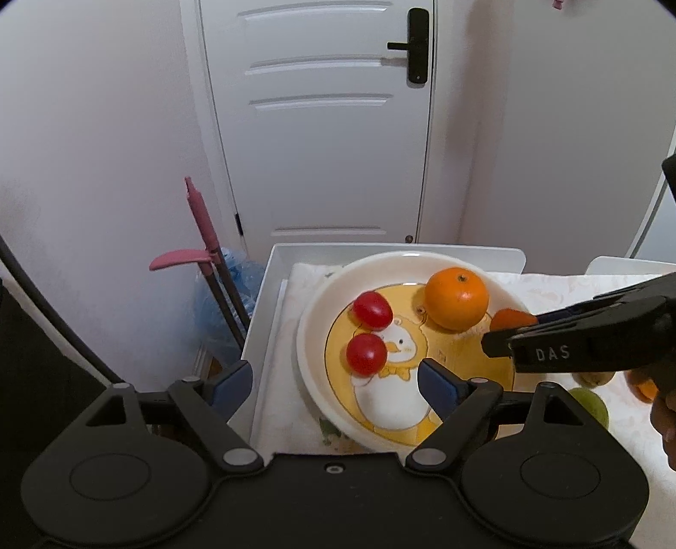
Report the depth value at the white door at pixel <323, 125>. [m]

1.033

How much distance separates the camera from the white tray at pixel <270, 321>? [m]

0.269

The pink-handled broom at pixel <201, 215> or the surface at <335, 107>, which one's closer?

pink-handled broom at pixel <201, 215>

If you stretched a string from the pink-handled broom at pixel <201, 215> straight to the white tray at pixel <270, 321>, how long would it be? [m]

0.210

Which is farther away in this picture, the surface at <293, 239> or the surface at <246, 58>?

surface at <293, 239>

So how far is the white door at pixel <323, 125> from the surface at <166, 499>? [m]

1.141

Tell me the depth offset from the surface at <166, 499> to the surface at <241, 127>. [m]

0.990

